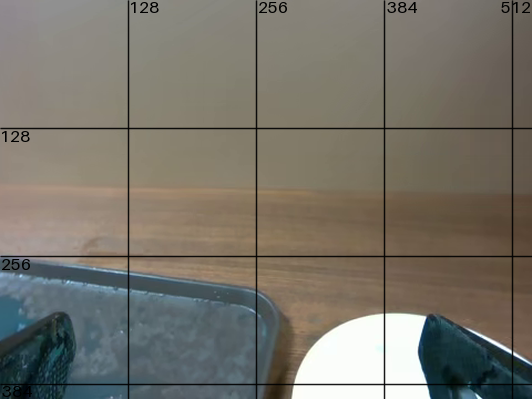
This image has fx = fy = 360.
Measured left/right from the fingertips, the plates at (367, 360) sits 95 mm right.
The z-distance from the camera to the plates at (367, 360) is 286 mm.
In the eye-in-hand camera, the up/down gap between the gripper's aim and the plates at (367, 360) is 166 mm down.
